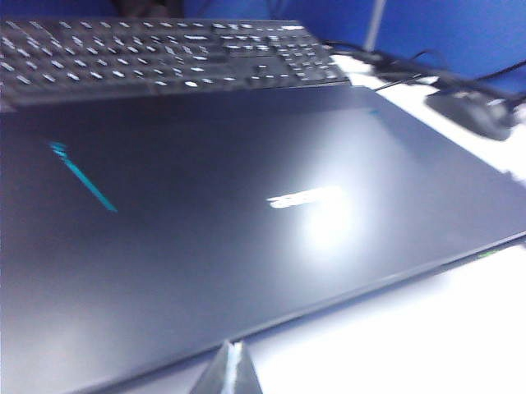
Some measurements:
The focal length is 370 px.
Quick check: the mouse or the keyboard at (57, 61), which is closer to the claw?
the keyboard
